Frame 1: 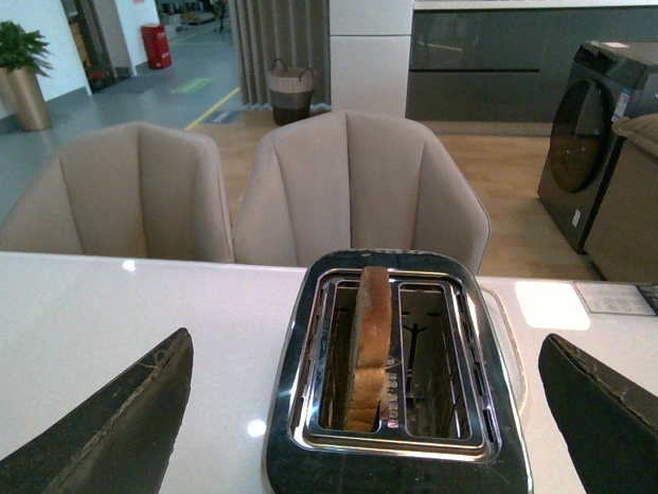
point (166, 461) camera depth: 8.7 centimetres.
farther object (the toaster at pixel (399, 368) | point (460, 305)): Point (460, 305).
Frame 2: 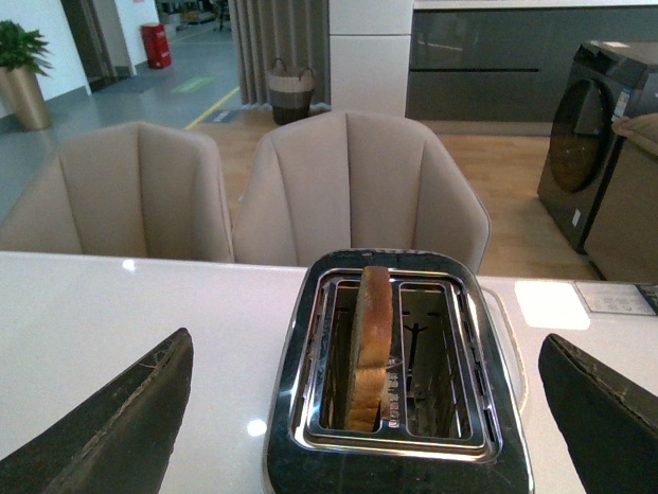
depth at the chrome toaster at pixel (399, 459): 22.8 centimetres.
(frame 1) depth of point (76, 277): 71.6 centimetres.
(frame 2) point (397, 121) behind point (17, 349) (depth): 29.7 centimetres.
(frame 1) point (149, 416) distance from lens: 7.9 centimetres.
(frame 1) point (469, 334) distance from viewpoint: 31.8 centimetres.
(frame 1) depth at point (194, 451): 44.6 centimetres.
